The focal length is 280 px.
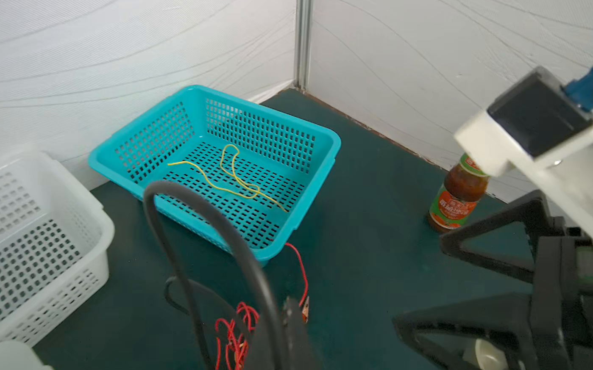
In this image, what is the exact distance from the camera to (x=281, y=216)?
500mm

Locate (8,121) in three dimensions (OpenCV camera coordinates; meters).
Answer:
(-0.430, -0.088, 0.387)

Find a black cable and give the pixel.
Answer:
[173,188]

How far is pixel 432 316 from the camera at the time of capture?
0.540ft

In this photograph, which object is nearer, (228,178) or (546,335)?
(546,335)

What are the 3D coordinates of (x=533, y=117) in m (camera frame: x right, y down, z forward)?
(0.108, -0.029, 0.137)

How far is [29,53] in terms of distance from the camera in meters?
0.361

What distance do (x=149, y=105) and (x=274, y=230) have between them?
33.9cm

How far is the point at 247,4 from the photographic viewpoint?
1.874 feet

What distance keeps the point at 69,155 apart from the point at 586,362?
0.635 m

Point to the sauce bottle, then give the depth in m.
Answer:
[455, 196], 0.439 m

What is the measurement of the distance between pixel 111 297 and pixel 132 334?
65mm

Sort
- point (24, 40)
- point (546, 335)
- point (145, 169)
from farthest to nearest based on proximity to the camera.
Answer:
point (145, 169) → point (24, 40) → point (546, 335)

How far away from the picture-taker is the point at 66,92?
1.379ft

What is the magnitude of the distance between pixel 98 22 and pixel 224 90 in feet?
0.947

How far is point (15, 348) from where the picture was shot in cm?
26.3

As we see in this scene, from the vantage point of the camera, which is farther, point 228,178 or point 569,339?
point 228,178

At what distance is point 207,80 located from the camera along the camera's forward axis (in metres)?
0.603

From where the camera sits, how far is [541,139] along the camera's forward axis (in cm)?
13.7
